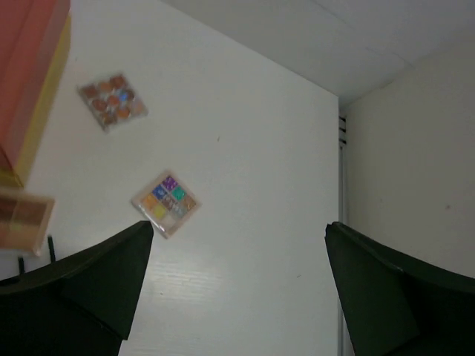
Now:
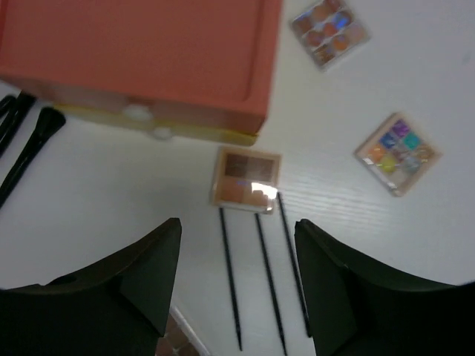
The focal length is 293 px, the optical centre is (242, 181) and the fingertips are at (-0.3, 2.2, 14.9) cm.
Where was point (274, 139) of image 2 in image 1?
[48, 184]
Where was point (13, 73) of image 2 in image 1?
out of view
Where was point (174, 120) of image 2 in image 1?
out of view
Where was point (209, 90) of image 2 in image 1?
out of view
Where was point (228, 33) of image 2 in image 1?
out of view
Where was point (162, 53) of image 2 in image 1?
out of view
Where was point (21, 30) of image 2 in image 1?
out of view
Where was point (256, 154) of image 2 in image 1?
[25, 198]
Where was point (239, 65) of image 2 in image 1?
out of view
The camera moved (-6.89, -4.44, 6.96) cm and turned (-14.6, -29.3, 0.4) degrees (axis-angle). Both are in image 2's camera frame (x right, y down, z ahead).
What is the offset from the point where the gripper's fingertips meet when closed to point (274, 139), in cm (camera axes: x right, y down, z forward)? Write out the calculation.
In image 1: (48, 184)
Lens distortion: small
Corrected for the turn = (48, 184) rotated by (14.6, 29.3, -0.4) degrees = (218, 113)
Parallax in x = 218 - 274 = -56 px
Pixels from centre = 218 - 242 = -24 px
Depth = (focal length * move right - pixels from centre * move ahead) / parallax = (293 * (-6.89) - (-24) * 6.96) / (-56) = (-2018.77 - (-167.04)) / (-56) = -1851.73 / (-56) = 33.1 cm
Right of the camera = (x - centre x) * depth / focal length = (274 - 242) * 33.1 / 293 = 3.6 cm
Down from the camera = (y - centre y) * depth / focal length = (139 - 181) * 33.1 / 293 = -4.7 cm
From the fingertips = (right, down, depth) - fingertips = (3.6, -4.7, 33.1) - (-0.3, 2.2, 14.9) = (3.9, -6.9, 18.2) cm
Is that point where the fingertips would close? no
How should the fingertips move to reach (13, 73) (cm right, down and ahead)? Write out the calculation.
In image 1: out of view, so can't triangulate
Depth by eye ≈ 18.2 cm
Right of the camera ≈ -14.4 cm
Down from the camera ≈ -6.8 cm
From the fingertips = (right, down, depth) - fingertips = (-14.4, -6.8, 18.2) - (-0.3, 2.2, 14.9) = (-14.1, -9.0, 3.3) cm
Is that point where the fingertips would close? no
